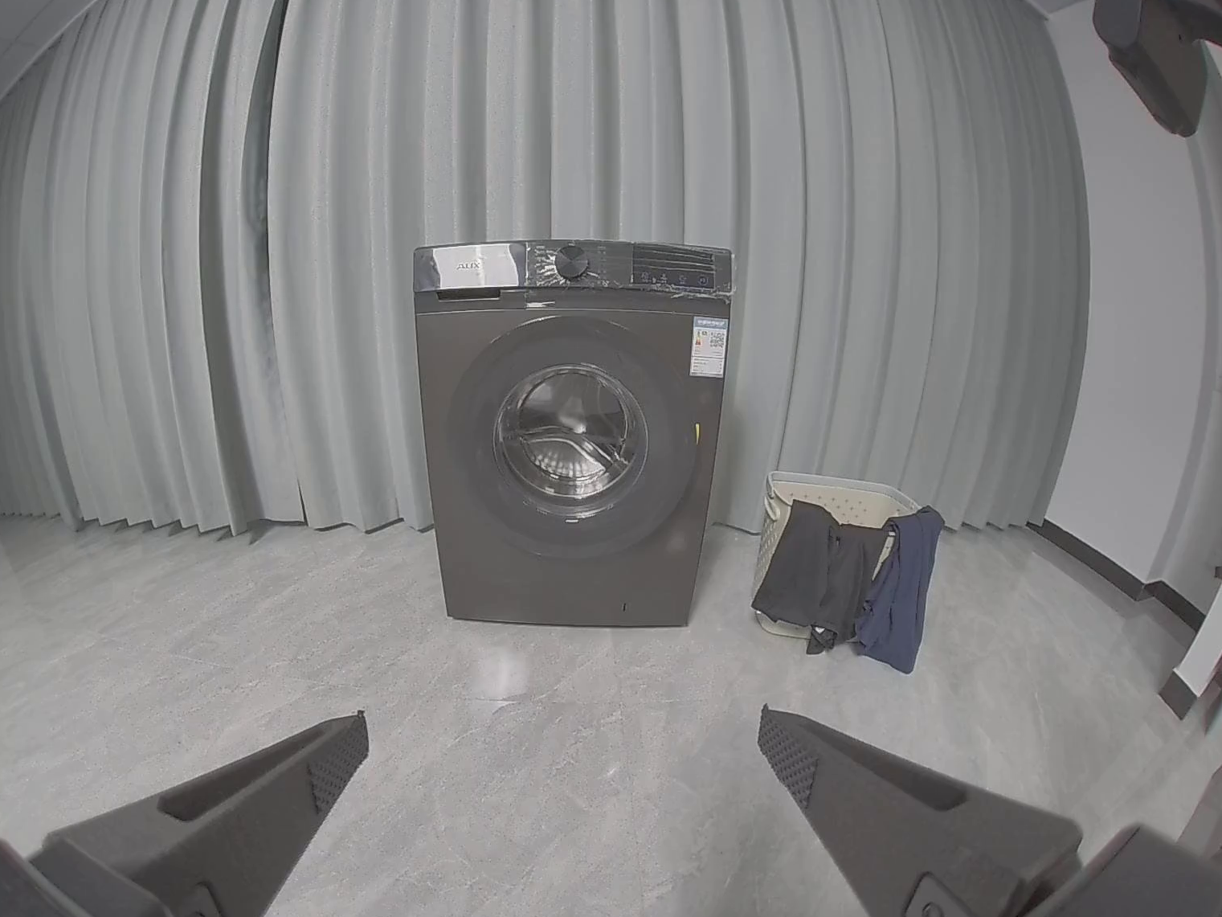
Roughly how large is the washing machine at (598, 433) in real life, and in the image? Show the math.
Actual size ≈ 57.7 cm
Opposite edges: (425, 433), (717, 433)
Apparent size = 717 - 425 = 292 px
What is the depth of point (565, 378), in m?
0.756
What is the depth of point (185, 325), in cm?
102.1
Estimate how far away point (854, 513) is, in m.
0.985
